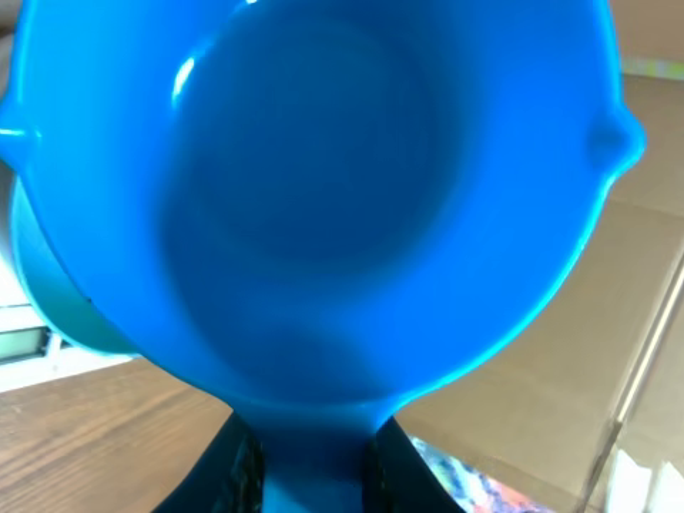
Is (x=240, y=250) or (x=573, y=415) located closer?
(x=240, y=250)

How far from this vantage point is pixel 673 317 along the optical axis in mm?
794

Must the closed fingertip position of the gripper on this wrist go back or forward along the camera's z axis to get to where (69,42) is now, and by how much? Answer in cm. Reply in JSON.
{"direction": "back", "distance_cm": 1.7}

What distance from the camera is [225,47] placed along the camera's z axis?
0.099m

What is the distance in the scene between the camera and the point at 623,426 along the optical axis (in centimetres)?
82.7

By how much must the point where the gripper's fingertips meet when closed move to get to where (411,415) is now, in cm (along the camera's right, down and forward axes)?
(15.1, 30.5, 89.7)

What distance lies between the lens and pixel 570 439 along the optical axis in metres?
0.862

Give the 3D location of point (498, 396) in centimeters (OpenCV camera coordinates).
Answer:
(30.4, 27.5, 91.7)

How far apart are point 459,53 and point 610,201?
86.7cm

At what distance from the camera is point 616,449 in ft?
2.729

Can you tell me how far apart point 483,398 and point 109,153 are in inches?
37.47

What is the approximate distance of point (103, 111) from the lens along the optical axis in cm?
8.6

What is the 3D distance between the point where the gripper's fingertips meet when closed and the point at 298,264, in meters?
0.035

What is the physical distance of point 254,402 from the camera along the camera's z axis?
7.4 centimetres

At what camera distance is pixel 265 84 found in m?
0.102

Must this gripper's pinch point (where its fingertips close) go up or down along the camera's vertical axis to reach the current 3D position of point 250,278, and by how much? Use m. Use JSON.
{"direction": "up", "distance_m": 0.029}

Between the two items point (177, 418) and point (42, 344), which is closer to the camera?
point (42, 344)

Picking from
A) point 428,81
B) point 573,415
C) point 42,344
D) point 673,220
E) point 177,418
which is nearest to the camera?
point 428,81

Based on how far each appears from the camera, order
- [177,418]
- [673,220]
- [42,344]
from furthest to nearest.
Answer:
[673,220] > [177,418] > [42,344]

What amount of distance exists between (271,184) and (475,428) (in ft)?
3.107

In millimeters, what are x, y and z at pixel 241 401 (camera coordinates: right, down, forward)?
(-16, 23, 74)

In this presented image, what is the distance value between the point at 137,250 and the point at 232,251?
0.84 inches

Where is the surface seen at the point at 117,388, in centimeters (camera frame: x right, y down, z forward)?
(-18.4, 10.8, 37.0)

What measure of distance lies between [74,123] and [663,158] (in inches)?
37.01

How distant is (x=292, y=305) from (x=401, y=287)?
2.4 cm

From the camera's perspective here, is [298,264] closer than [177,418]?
Yes

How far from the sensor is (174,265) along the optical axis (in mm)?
96
